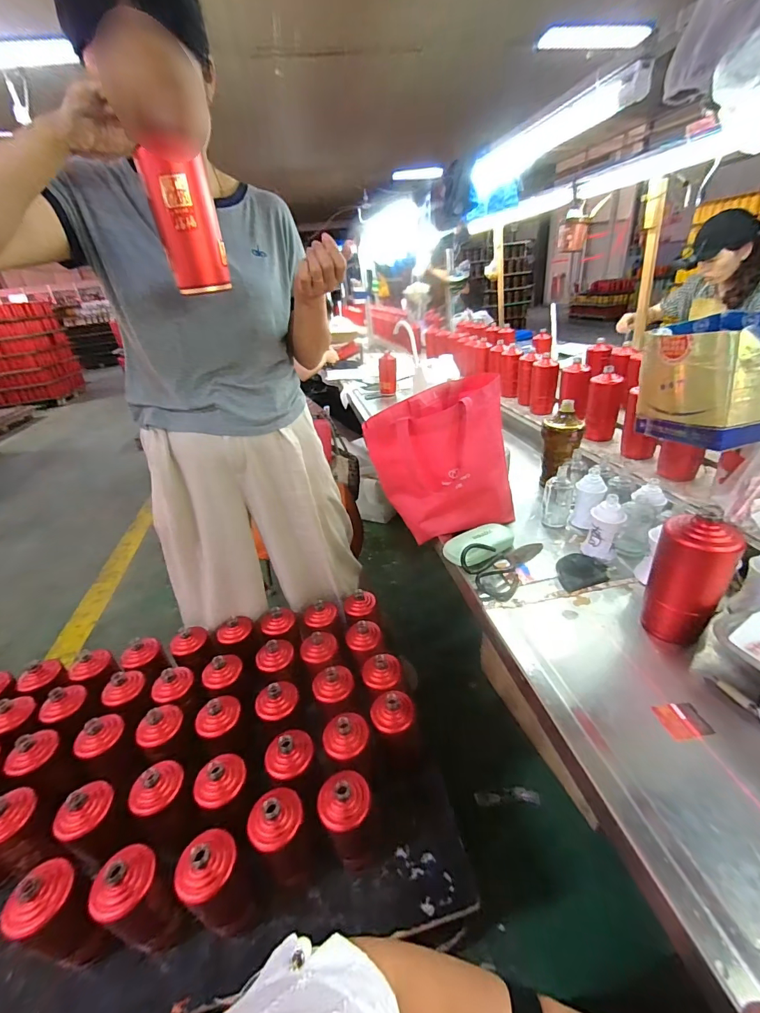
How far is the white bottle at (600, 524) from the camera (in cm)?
73.2
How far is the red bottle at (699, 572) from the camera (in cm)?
54.9
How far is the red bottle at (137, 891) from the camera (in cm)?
58.6
